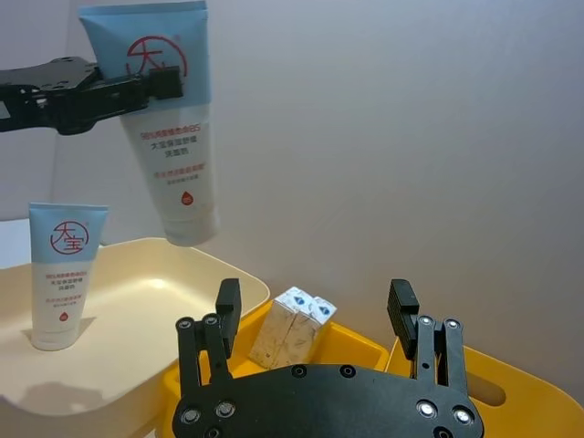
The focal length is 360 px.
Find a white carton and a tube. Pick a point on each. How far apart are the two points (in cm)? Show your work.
White carton: at (295, 301), depth ≈ 47.0 cm
Tube: at (66, 232), depth ≈ 39.2 cm
Difference in the image plane ≈ 27.0 cm
Depth difference = 47.0 - 39.2 = 7.8 cm
Straight-line distance = √(difference in the image plane² + depth difference²) = √(27.0² + 7.8²) = 28.1 cm
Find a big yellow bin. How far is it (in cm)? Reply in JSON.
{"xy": [517, 405], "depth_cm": 42.4}
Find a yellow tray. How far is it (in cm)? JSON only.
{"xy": [341, 346], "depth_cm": 49.6}
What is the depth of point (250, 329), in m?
0.462
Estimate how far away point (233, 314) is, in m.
0.156
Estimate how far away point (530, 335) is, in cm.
41.7
